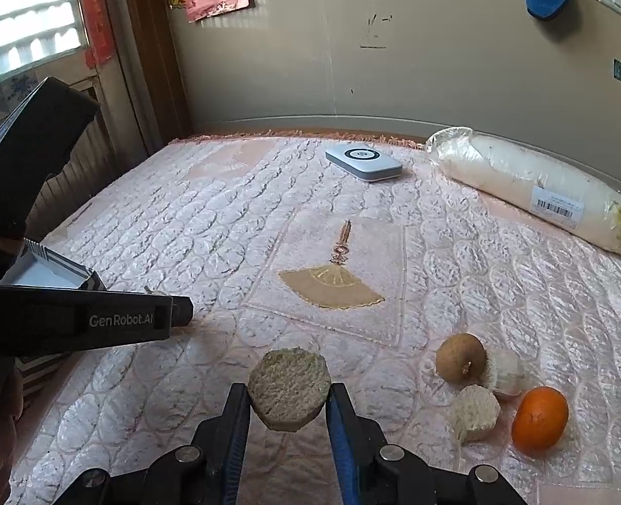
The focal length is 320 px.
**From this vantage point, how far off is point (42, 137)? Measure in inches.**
2.8 in

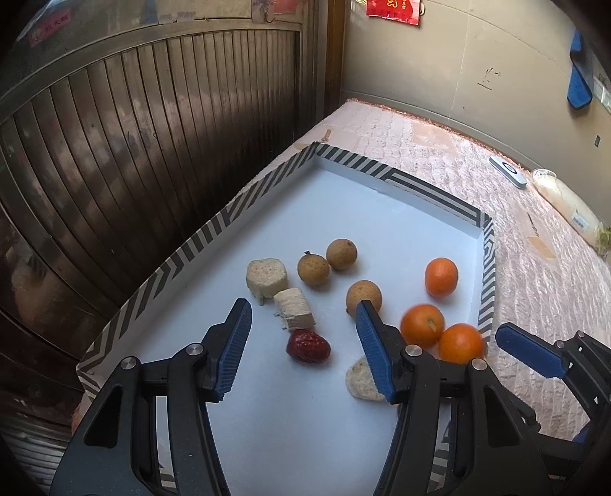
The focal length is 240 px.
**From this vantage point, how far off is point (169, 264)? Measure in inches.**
5.8 in

